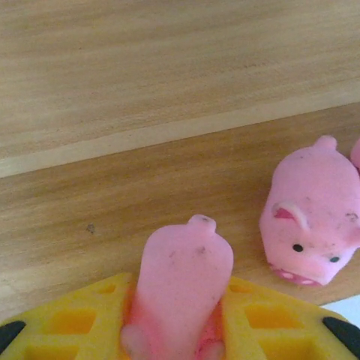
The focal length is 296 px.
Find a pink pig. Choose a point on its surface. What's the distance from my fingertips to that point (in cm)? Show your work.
Where the fingertips would meet: at (173, 289), depth ≈ 9.4 cm
Pink pig: at (187, 256), depth ≈ 7.5 cm
Ahead = object depth - fingertip depth = 7.5 - 9.4 = -1.9 cm
Right of the fingertips ≈ 0.3 cm
Down from the fingertips ≈ -1.5 cm
Total distance = sqrt(ahead^2 + right^2 + down^2) = sqrt((-1.9)^2 + 0.3^2 + (-1.5)^2) = 2.4 cm
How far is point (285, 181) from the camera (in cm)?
10.0
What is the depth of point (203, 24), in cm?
16.3
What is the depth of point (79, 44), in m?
0.155
